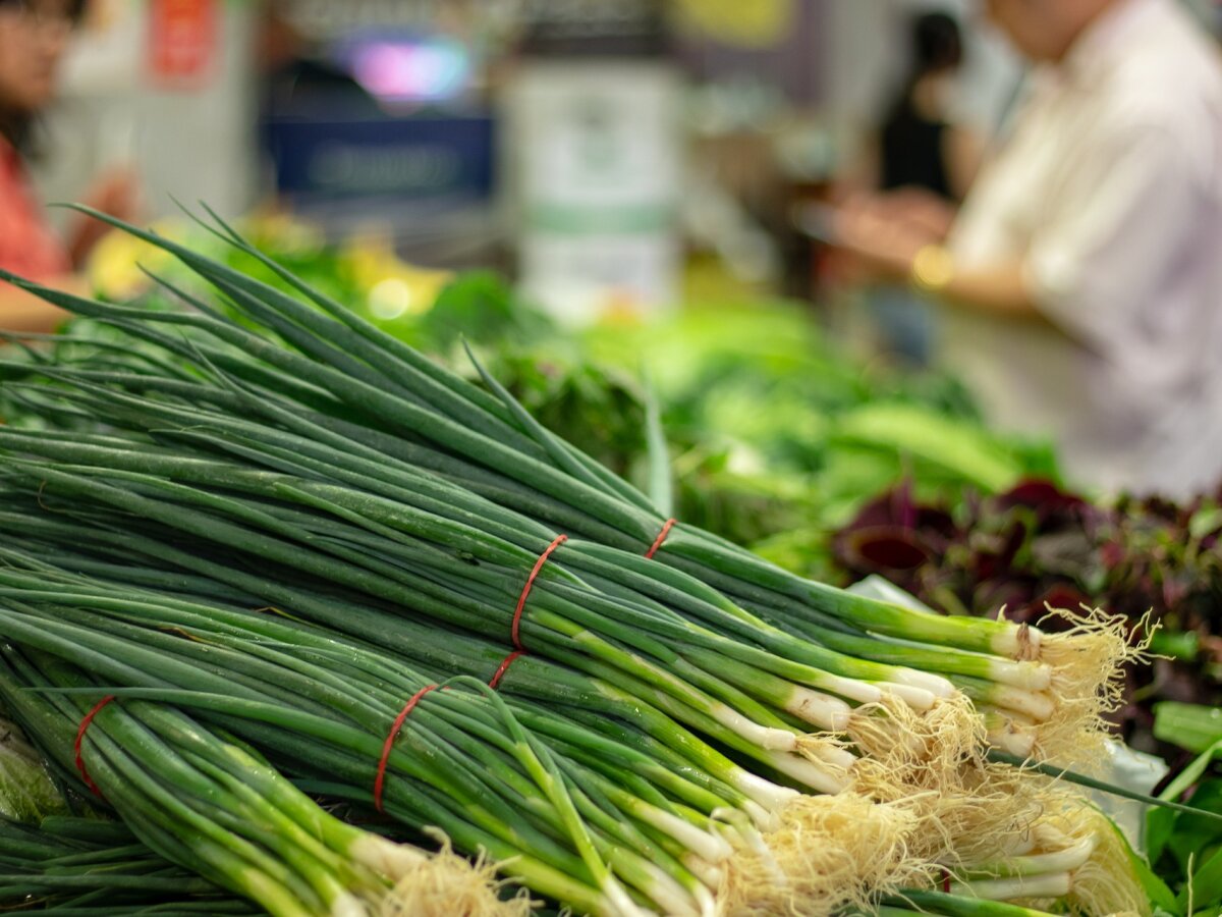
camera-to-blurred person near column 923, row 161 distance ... 4.8 m
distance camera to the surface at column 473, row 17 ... 5.5 m
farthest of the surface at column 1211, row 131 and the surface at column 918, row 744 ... the surface at column 1211, row 131
